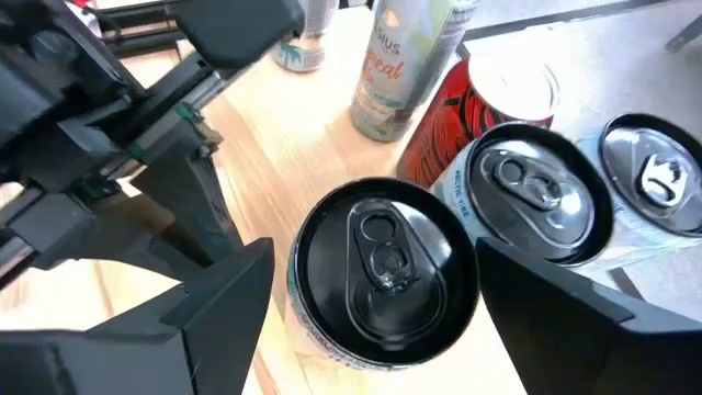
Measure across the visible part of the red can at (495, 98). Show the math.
Actual span ≈ 9.3 cm
Endpoints: (409, 141), (551, 71)
Span in the image = sqrt((551 - 409)^2 + (141 - 71)^2) = 158 px
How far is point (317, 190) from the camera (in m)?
0.279
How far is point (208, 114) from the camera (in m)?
0.291
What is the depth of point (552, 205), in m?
0.118
